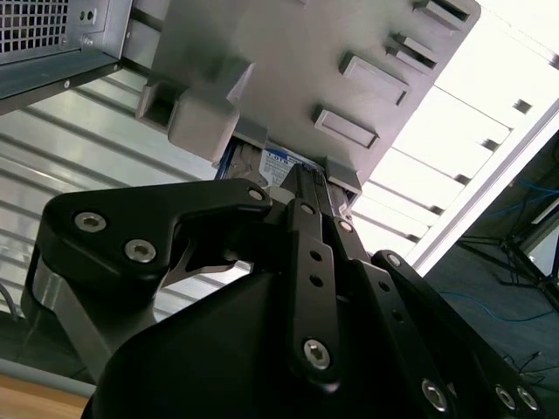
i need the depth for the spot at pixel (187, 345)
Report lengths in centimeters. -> Estimated at 6.2 centimeters.
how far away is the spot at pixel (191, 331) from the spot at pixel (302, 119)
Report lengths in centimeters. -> The distance is about 26.1 centimeters.
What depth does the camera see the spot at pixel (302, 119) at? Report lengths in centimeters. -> About 30.3 centimeters from the camera.
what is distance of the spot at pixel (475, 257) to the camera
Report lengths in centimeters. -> Estimated at 136.9 centimeters.
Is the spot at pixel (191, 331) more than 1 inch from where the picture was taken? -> Yes
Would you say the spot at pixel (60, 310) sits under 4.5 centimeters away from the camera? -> No
